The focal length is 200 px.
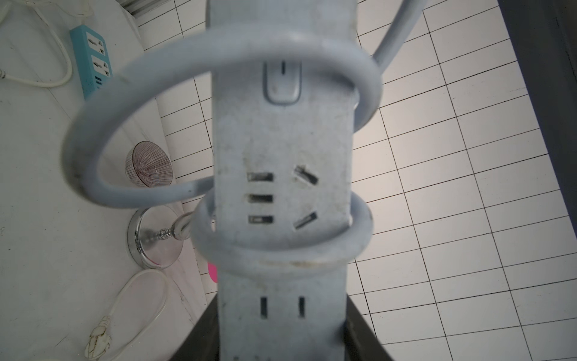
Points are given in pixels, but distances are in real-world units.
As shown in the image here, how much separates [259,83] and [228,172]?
0.093 feet

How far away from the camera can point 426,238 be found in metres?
0.496

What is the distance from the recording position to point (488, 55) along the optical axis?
18.42 inches

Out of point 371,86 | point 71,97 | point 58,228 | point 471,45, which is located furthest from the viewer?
point 471,45

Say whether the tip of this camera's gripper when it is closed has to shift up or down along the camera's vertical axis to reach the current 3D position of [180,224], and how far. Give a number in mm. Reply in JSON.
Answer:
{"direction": "down", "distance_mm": 44}

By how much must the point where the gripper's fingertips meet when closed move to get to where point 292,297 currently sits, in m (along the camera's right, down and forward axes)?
(0.004, -0.011, -0.023)

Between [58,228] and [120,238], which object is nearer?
[58,228]

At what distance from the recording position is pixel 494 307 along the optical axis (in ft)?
1.517

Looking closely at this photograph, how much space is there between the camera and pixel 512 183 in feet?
1.510

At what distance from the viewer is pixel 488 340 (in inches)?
18.23

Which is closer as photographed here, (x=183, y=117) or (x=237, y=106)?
(x=237, y=106)

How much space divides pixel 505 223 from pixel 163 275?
2.622 ft

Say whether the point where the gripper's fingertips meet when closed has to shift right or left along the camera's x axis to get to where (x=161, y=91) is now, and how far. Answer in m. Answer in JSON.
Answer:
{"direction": "left", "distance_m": 0.034}

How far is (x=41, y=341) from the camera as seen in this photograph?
27.4 centimetres

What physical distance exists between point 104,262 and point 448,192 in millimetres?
749

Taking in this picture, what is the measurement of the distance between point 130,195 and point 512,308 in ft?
2.437

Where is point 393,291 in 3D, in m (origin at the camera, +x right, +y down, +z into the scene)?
(0.285, 0.261, 0.508)

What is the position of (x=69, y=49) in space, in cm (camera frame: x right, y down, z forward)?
(-43.1, -25.0, 41.2)

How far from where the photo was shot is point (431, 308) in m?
0.490

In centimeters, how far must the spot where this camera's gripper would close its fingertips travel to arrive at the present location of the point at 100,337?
41.4

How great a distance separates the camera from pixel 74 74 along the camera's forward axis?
40.7cm

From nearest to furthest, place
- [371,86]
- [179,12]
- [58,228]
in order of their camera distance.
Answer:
[371,86] → [58,228] → [179,12]

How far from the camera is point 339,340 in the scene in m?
0.075

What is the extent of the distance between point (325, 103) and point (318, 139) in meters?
0.010

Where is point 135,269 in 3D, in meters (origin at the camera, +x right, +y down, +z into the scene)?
(-0.305, 0.175, 0.425)

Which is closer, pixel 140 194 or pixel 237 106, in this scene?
pixel 237 106

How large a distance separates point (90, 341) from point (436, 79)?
838mm
